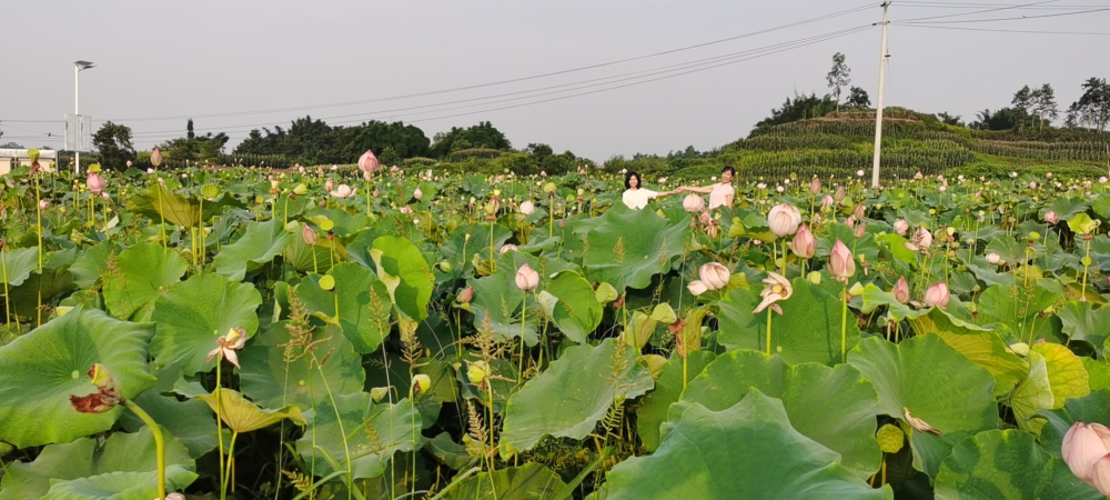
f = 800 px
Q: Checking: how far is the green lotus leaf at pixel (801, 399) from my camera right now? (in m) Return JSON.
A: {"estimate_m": 2.22}
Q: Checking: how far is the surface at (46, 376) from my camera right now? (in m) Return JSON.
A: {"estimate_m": 2.36}
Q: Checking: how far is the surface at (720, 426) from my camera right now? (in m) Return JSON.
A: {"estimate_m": 1.87}
